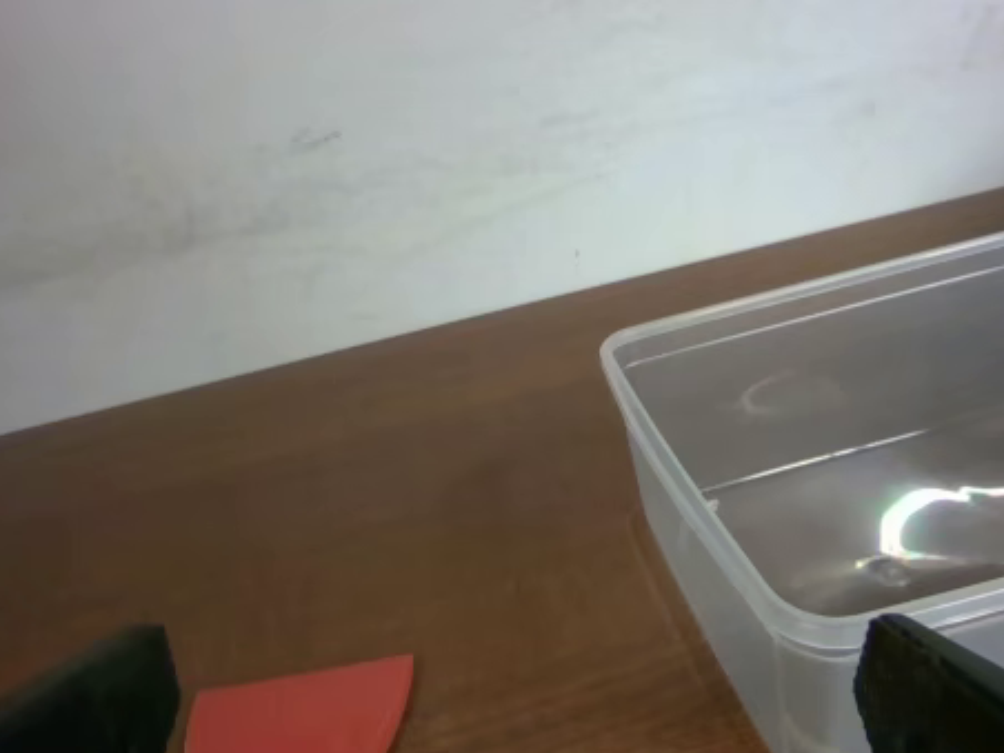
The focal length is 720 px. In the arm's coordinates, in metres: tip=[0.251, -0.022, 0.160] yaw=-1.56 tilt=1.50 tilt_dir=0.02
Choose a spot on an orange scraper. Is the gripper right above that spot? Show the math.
Orange scraper: pixel (320, 718)
Going straight down, the gripper lands: below the image
Error right in the image ≈ -0.113 m
Error up in the image ≈ 0.121 m
Image right, in the arm's axes = (cos(yaw), sin(yaw)) = (cos(-1.56), sin(-1.56)) = (0.011, -1.000)
Image up, in the arm's axes = (-sin(yaw), cos(yaw)) = (1.000, 0.011)
Move = error right * image right + error up * image up = -0.113 * (0.011, -1.000) + 0.121 * (1.000, 0.011) = (0.120, 0.114) m
Goal = tip + move = (0.251, -0.022) + (0.120, 0.114) = (0.371, 0.092) m
Length of the move = sqrt(0.120^2 + 0.114^2) = 0.166 m
Lined up (within 0.02 m)? 0.166 >= 0.02, so no
